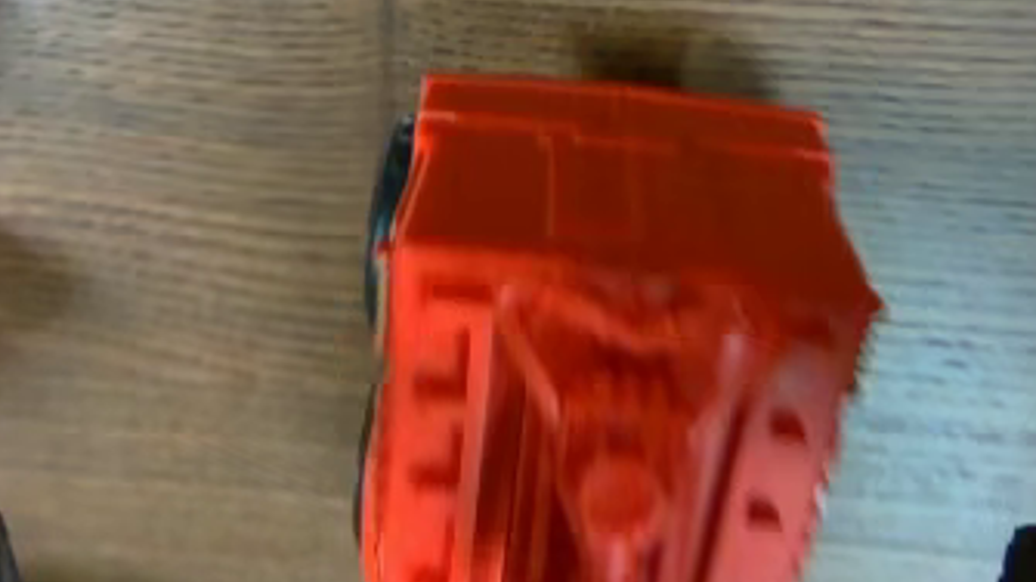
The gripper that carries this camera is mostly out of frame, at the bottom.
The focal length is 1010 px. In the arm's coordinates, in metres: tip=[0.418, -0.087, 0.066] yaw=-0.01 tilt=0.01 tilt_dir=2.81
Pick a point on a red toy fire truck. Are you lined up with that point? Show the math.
Red toy fire truck: pixel (626, 304)
Where the gripper would land: (520, 548)
Gap right in the image: about 0.009 m
Gap up in the image: about 0.026 m
Image right, in the arm's axes = (cos(yaw), sin(yaw)) = (cos(-0.01), sin(-0.01)) = (1.000, -0.010)
Image up, in the arm's axes = (-sin(yaw), cos(yaw)) = (0.010, 1.000)
Move = gap right * image right + gap up * image up = 0.009 * (1.000, -0.010) + 0.026 * (0.010, 1.000) = (0.009, 0.026) m
Target = tip + move = (0.418, -0.087) + (0.009, 0.026) = (0.427, -0.061) m
Length of the move = sqrt(0.009^2 + 0.026^2) = 0.028 m
Lined up (within 0.02 m)? 0.028 >= 0.02, so no
